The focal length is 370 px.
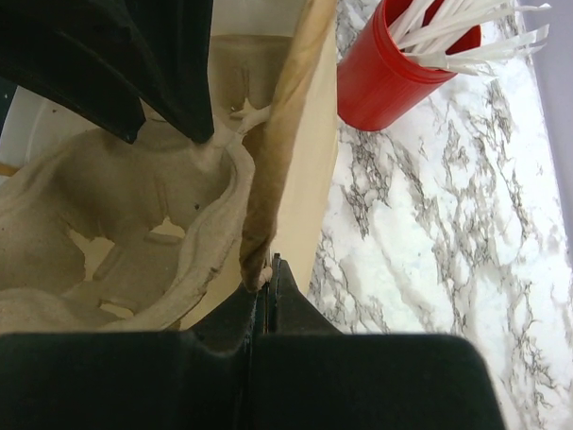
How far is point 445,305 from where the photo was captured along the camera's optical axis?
48.8 cm

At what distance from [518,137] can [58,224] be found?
0.610m

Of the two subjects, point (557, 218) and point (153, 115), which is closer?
point (153, 115)

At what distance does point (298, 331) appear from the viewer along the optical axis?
7.9 cm

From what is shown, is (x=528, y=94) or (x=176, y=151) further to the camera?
(x=528, y=94)

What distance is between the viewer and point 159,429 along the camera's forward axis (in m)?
0.031

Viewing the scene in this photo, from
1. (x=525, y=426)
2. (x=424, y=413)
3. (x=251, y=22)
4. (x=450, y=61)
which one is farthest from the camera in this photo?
(x=525, y=426)

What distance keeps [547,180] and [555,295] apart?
0.558ft

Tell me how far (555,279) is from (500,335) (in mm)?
127

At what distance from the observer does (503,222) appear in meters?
0.527

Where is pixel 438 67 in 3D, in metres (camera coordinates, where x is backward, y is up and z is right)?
(-0.355, 0.141, 0.146)

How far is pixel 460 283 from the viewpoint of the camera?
498 millimetres

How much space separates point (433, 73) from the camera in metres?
0.355

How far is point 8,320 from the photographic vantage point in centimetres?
10.6

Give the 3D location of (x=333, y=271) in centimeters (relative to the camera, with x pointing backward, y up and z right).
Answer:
(-46.0, -7.0, 5.8)

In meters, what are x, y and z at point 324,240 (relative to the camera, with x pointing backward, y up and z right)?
(-0.462, -0.032, 0.047)

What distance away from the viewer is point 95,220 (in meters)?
0.170

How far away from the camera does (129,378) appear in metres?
0.031

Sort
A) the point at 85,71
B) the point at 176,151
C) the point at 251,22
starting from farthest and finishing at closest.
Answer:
the point at 251,22, the point at 176,151, the point at 85,71

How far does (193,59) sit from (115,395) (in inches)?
5.40

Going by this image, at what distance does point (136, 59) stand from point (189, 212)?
7.7cm

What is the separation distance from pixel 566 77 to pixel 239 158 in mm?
611
